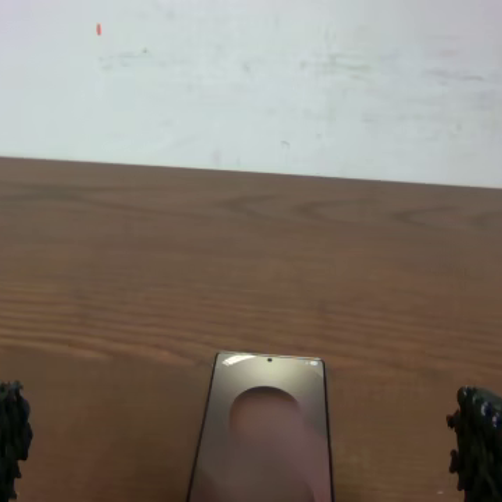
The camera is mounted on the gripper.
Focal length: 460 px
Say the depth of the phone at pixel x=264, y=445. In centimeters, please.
26.8 cm.
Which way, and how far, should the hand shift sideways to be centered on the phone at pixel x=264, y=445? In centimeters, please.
0.9 cm right.
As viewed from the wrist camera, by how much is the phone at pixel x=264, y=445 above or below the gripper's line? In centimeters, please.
14.9 cm down.
